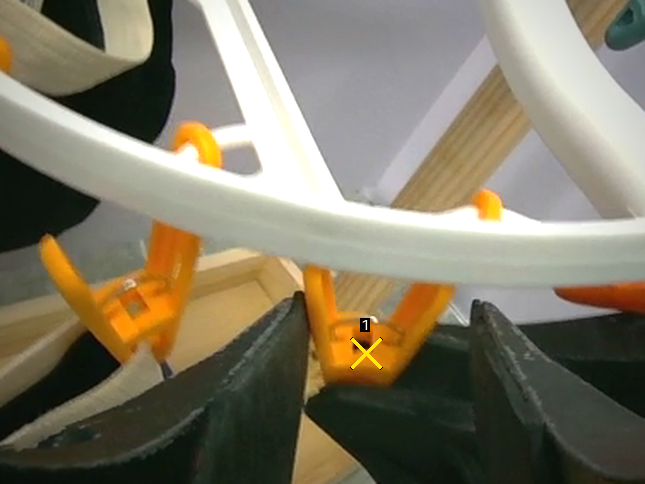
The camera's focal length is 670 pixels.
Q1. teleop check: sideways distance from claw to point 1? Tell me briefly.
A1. 0.5 centimeters to the left, more or less.

